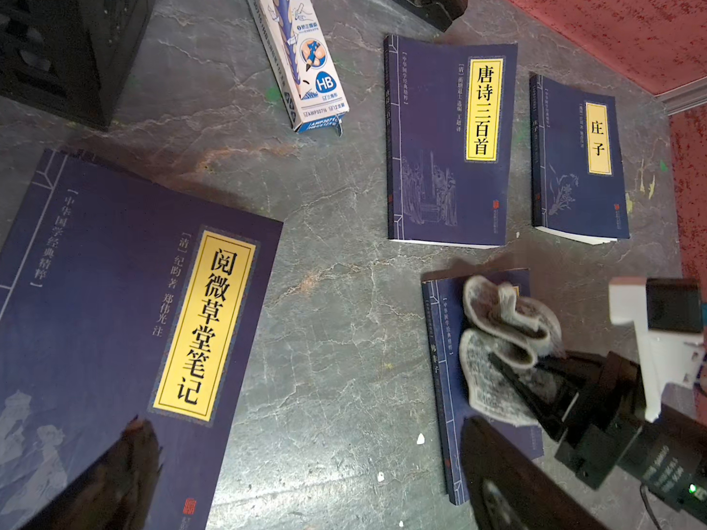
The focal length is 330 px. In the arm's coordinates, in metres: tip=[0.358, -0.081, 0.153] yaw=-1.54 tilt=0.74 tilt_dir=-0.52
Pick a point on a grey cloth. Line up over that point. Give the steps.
Grey cloth: at (507, 315)
Going straight down, the gripper lands at: (237, 374)
Offset right in the image: about 0.240 m
Offset up in the image: about 0.023 m
Image right, in the arm's axes = (cos(yaw), sin(yaw)) = (cos(-1.54), sin(-1.54)) = (0.031, -1.000)
Image up, in the arm's axes = (-sin(yaw), cos(yaw)) = (1.000, 0.031)
Move = offset right * image right + offset up * image up = 0.240 * (0.031, -1.000) + 0.023 * (1.000, 0.031) = (0.030, -0.239) m
Goal = tip + move = (0.358, -0.081) + (0.030, -0.239) = (0.388, -0.320) m
Length of the move = sqrt(0.030^2 + (-0.239)^2) = 0.241 m
Lined up before the move (within 0.02 m)? 0.241 >= 0.02, so no
